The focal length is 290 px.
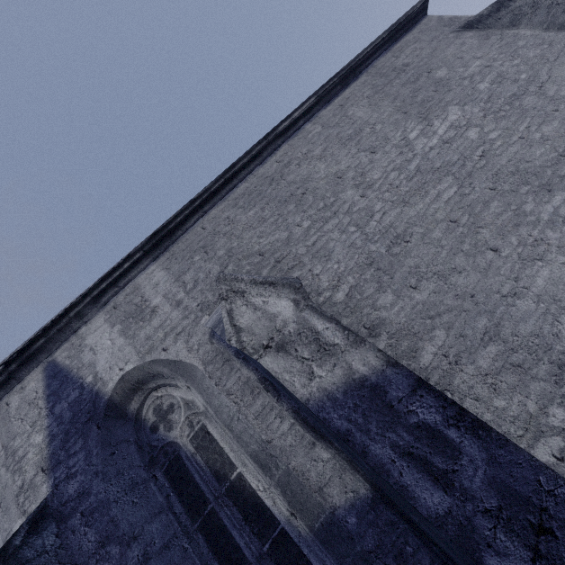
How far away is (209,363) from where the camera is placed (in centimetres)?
312

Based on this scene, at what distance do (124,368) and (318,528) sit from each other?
2.56 metres

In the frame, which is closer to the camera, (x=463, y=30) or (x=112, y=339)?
(x=112, y=339)

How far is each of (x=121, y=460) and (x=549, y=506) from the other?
339 centimetres

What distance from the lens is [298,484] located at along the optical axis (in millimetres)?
2389

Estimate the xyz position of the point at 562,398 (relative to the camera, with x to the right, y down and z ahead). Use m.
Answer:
(2.17, 0.89, 2.22)

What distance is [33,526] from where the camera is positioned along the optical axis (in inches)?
99.4

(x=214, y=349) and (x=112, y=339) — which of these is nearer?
(x=214, y=349)

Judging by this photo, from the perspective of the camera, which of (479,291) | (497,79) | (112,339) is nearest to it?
(479,291)

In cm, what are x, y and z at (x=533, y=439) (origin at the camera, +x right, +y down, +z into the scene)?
(187, 117, 214)

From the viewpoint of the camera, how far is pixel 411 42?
551 cm

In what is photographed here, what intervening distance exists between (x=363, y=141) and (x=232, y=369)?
3.77m

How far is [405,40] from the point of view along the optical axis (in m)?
5.60

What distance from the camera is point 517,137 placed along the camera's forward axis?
366 cm

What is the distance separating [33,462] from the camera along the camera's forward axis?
304cm

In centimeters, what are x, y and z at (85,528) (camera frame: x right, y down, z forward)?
(-178, 221, 259)

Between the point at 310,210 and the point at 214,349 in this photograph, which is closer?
the point at 214,349

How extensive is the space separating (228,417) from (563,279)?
11.3 ft

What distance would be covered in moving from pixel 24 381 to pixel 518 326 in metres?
5.52

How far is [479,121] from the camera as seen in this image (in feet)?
13.0

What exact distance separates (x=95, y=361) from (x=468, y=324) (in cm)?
413

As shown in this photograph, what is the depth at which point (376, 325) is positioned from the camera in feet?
9.42

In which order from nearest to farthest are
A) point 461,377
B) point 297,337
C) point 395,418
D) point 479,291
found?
point 395,418, point 297,337, point 461,377, point 479,291
